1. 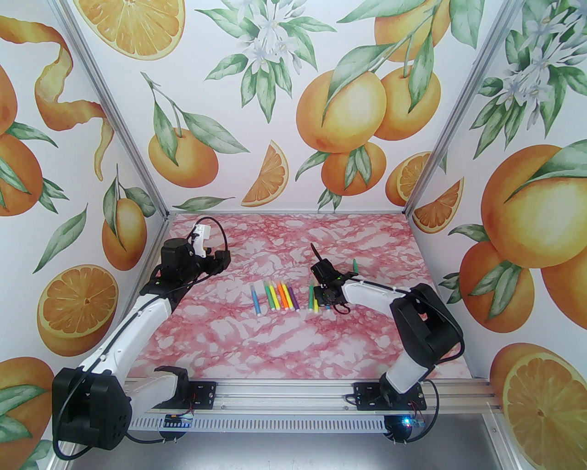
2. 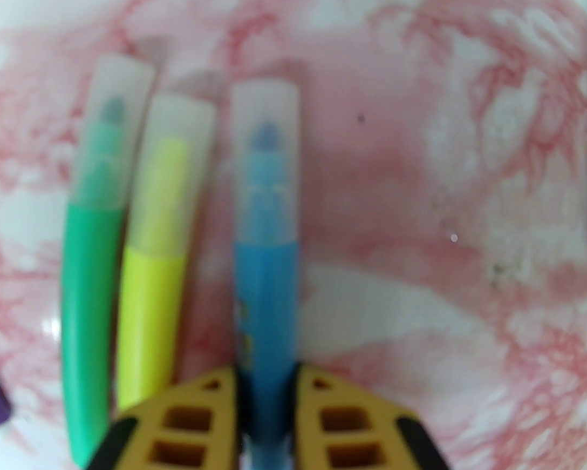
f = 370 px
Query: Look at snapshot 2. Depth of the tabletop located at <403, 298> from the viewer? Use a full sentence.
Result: The tabletop located at <403, 298> lies at roughly 3.8 inches from the camera.
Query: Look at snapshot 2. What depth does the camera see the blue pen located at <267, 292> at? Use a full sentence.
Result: The distance between the lens and the blue pen located at <267, 292> is 3.1 inches.
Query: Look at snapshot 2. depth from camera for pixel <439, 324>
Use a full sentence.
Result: The camera's distance to pixel <439, 324> comes out to 4.0 inches.
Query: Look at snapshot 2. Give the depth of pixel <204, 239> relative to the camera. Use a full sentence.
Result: The camera's distance to pixel <204, 239> comes out to 3.5 inches.
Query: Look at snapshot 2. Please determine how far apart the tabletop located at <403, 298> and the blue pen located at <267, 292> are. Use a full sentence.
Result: The straight-line distance between the tabletop located at <403, 298> and the blue pen located at <267, 292> is 1.6 inches.
